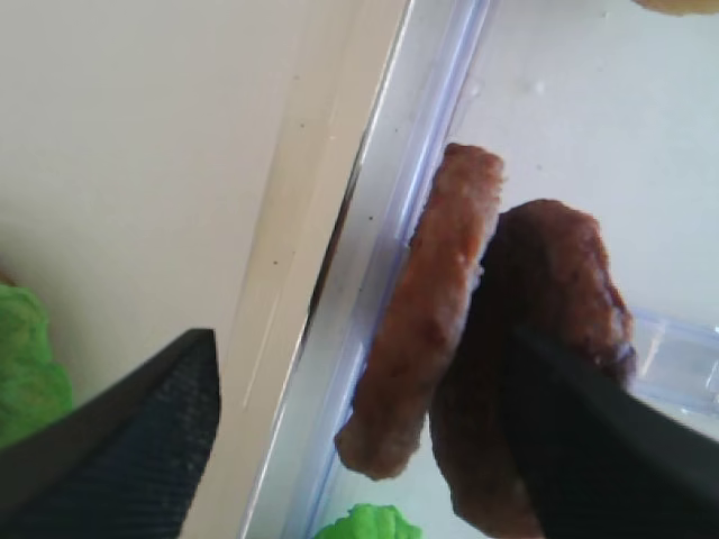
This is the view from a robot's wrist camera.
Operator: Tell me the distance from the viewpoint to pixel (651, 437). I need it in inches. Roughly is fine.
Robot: 3 in
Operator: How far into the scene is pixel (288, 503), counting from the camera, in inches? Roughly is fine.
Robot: 8 in
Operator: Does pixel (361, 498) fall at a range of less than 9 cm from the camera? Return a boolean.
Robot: False
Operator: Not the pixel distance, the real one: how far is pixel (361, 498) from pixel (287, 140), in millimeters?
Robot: 141 mm
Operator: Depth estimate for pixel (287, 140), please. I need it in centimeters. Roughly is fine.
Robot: 19 cm
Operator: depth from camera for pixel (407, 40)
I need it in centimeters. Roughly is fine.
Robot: 19 cm
